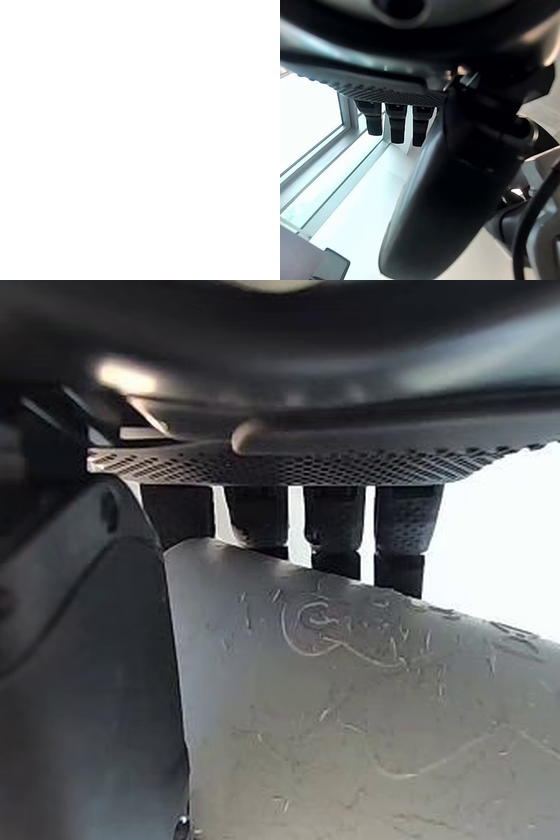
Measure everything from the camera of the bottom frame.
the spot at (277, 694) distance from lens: 95 mm
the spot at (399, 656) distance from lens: 98 mm
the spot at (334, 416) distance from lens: 56 mm
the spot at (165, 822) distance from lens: 72 mm
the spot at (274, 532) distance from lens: 141 mm
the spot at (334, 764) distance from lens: 87 mm
